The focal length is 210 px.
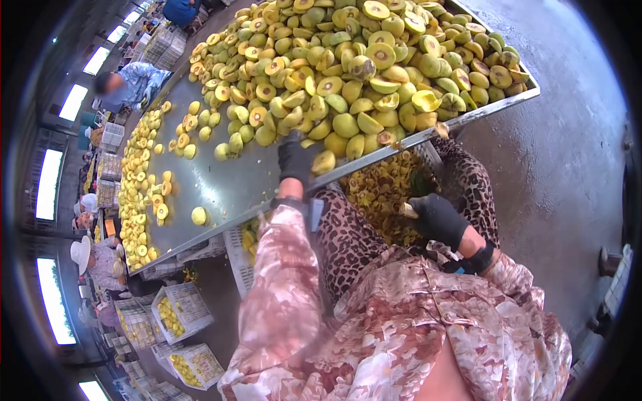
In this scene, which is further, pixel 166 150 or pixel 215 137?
pixel 166 150

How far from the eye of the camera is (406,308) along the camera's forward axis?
206mm

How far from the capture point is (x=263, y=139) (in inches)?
21.83

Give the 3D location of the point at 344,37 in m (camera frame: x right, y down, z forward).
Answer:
(0.048, -0.408, 0.404)

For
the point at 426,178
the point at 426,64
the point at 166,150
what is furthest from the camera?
the point at 166,150

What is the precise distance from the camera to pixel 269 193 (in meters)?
0.55

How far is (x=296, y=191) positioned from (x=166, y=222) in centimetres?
76.9

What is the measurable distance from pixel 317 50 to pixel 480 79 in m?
0.44

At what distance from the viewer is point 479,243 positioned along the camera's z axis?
269mm

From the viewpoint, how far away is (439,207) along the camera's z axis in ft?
1.05

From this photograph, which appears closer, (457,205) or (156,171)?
(457,205)

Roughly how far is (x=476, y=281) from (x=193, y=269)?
1482 mm

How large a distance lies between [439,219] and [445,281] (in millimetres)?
116

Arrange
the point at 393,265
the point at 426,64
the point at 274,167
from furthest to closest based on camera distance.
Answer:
the point at 274,167
the point at 426,64
the point at 393,265

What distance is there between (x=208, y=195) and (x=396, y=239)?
66.6 cm

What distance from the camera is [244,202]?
0.58 meters

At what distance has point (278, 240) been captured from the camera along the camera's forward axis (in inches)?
13.22

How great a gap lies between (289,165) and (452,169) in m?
0.40

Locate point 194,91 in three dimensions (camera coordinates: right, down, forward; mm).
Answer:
(-774, -625, 911)

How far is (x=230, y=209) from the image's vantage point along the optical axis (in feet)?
1.97

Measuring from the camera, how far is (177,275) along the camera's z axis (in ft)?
3.73

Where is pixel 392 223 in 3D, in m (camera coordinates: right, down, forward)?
(0.224, 0.088, 0.665)

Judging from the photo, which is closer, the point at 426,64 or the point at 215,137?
the point at 426,64
